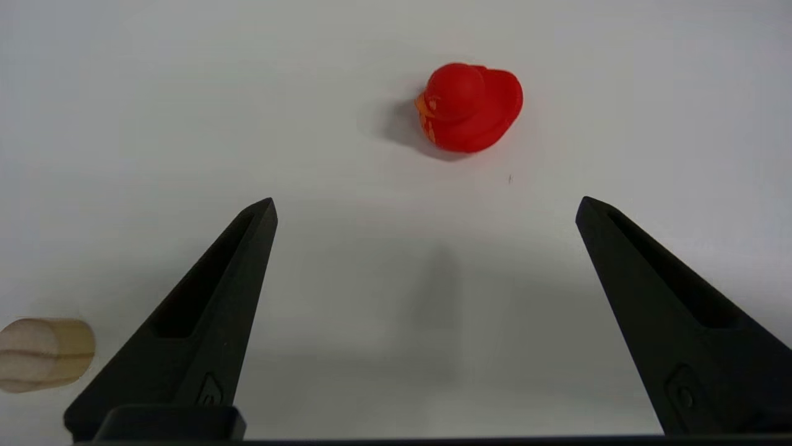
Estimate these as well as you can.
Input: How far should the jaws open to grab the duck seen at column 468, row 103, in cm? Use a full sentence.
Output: From the image, the width of the duck seen at column 468, row 103 is estimated at 5.0 cm.
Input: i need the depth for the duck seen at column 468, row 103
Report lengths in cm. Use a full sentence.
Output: The range from the camera to the duck seen at column 468, row 103 is 17.7 cm.
